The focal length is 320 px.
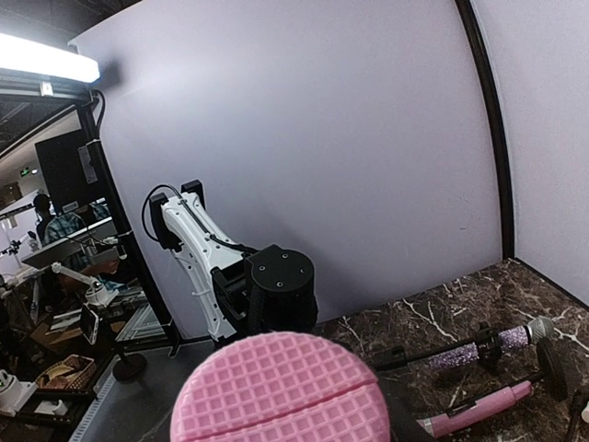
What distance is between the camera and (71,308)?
2.723m

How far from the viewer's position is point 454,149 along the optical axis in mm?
715

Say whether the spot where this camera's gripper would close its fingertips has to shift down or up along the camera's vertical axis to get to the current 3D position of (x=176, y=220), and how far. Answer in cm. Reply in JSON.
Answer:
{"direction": "up", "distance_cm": 5.4}

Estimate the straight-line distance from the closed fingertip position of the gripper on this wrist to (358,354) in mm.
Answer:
596

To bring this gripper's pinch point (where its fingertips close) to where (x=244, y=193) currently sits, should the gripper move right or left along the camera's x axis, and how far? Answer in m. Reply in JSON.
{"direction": "left", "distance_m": 0.100}

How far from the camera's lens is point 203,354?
2.524ft

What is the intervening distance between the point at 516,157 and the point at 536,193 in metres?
0.108

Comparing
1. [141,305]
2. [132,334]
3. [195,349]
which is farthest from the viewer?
[141,305]

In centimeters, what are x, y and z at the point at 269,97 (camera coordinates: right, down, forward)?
(-3.9, -28.4, 68.3)

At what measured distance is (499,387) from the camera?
403 mm

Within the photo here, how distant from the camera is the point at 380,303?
2.721ft

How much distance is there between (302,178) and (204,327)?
0.501m

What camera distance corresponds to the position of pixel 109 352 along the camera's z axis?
0.880 metres

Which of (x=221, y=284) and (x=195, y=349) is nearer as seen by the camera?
(x=221, y=284)

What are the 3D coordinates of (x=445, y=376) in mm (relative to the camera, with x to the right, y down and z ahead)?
(292, 282, 479)

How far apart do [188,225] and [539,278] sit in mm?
803

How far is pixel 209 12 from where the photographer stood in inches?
24.42

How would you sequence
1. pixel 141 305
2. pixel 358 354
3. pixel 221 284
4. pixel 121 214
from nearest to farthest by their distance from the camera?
1. pixel 221 284
2. pixel 358 354
3. pixel 121 214
4. pixel 141 305

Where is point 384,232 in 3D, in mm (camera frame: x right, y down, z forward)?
(248, 27, 773)

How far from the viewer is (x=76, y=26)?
2264 mm

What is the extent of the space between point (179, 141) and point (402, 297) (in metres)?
0.719

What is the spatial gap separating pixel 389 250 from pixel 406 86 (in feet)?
1.368

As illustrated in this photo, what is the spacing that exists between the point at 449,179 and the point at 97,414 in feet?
3.554

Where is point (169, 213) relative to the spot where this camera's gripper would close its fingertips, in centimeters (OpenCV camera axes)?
(-18.2, -6.5, 37.5)

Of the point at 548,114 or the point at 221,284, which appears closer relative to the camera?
the point at 221,284

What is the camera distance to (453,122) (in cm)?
69.5

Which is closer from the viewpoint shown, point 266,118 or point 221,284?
point 221,284
